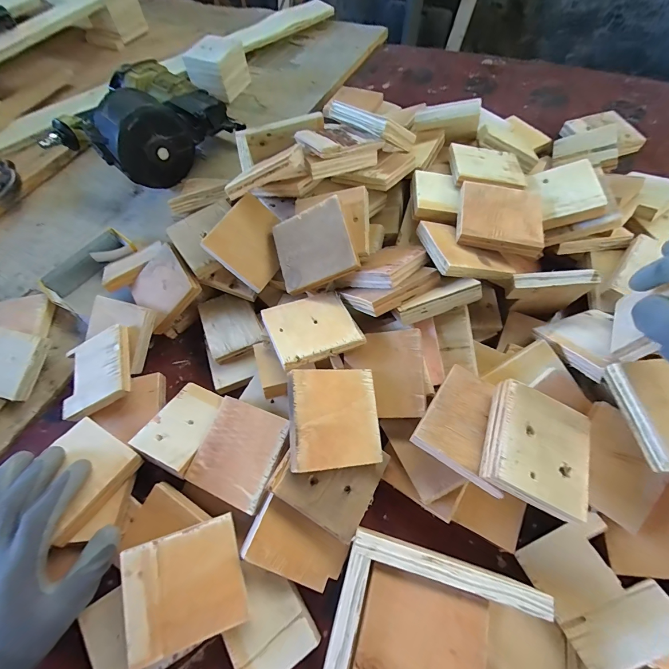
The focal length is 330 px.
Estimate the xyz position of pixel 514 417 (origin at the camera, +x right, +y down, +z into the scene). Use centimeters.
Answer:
(15.0, 7.0, 28.0)

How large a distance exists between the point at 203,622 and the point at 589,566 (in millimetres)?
324

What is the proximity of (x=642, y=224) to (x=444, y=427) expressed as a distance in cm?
40.7

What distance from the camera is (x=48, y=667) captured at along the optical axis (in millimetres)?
294

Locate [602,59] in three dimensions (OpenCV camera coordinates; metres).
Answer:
(1.177, -1.207, 1.468)

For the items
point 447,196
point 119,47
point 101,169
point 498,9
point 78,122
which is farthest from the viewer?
point 498,9

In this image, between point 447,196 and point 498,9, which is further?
point 498,9

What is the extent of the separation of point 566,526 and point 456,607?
0.445ft

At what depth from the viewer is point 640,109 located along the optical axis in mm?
598

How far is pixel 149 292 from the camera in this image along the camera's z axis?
0.449 meters

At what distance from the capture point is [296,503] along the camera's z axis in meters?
0.294

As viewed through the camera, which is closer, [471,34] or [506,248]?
[506,248]

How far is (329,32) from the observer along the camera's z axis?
0.818 meters

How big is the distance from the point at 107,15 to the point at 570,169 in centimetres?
106.5

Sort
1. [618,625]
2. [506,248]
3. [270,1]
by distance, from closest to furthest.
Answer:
[618,625] < [506,248] < [270,1]

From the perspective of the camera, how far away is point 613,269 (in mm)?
410

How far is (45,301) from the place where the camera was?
0.476 m

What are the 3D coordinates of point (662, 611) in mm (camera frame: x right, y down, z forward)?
(246, 208, 251)

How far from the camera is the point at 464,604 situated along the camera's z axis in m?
0.243

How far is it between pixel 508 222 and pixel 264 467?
0.370 meters

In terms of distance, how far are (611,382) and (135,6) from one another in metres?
1.219

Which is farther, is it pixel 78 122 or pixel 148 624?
pixel 78 122

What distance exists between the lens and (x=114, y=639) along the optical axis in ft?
0.923
